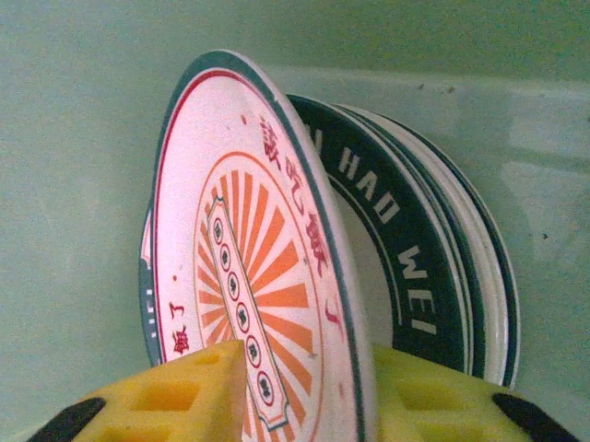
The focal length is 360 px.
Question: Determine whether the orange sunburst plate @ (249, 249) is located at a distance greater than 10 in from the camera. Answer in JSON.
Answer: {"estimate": false}

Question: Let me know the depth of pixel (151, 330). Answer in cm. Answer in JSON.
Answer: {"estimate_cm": 20.2}

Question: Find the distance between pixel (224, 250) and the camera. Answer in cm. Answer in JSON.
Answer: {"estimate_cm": 13.8}

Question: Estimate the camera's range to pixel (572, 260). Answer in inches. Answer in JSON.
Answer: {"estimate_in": 4.9}

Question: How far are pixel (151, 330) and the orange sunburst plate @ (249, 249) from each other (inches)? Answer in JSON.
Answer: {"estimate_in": 4.5}

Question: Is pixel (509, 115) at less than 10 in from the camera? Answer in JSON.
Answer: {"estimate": true}

